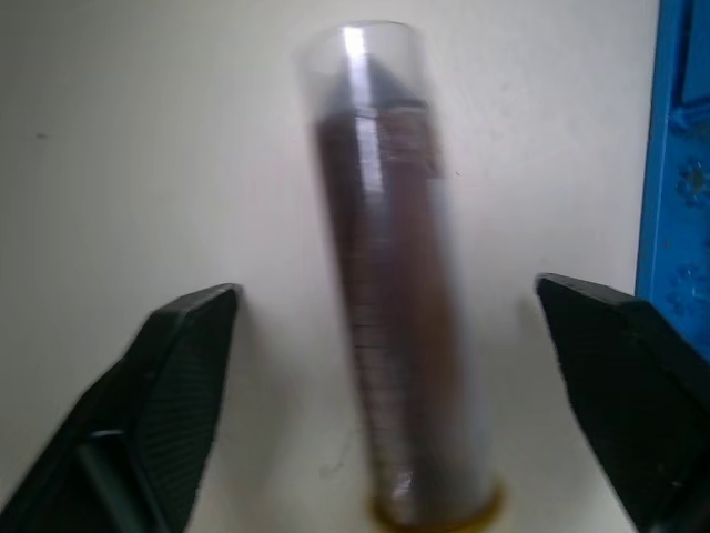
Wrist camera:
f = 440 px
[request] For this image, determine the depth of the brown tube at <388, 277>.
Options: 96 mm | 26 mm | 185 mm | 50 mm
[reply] 96 mm
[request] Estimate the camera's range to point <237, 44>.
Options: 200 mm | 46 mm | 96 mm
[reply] 96 mm
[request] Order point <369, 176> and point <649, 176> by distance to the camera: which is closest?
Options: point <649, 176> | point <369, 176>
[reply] point <369, 176>
